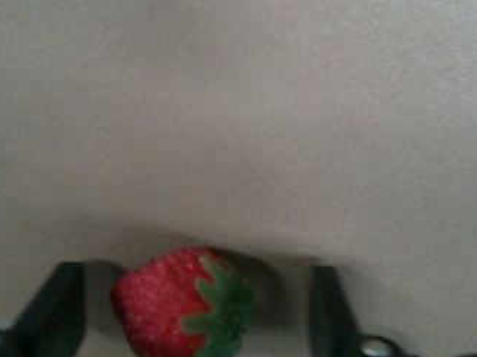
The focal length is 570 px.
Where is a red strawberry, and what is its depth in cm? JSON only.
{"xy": [184, 306], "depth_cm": 13.4}
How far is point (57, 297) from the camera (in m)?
0.136
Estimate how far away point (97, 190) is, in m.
0.151
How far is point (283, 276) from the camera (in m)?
0.153
